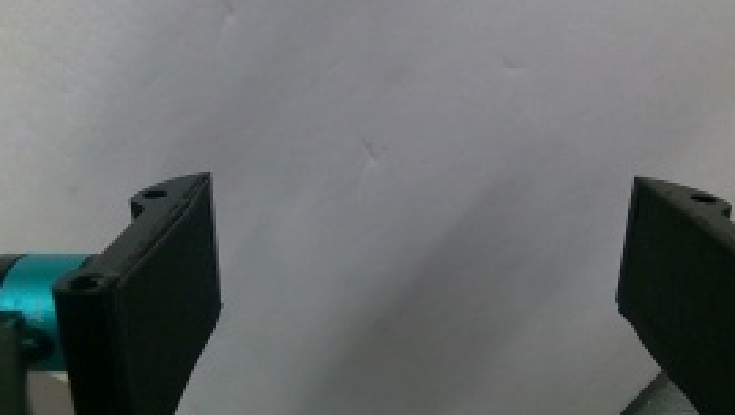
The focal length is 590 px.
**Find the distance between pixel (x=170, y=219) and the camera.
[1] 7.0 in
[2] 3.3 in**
2

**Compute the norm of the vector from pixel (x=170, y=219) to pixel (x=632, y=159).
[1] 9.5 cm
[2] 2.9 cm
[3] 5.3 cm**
1

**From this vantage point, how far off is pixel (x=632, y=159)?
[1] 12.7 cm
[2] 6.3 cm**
1

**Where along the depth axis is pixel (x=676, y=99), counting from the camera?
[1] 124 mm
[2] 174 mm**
1

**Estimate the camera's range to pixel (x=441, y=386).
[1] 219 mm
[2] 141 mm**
2

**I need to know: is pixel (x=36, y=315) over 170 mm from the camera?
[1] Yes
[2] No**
2

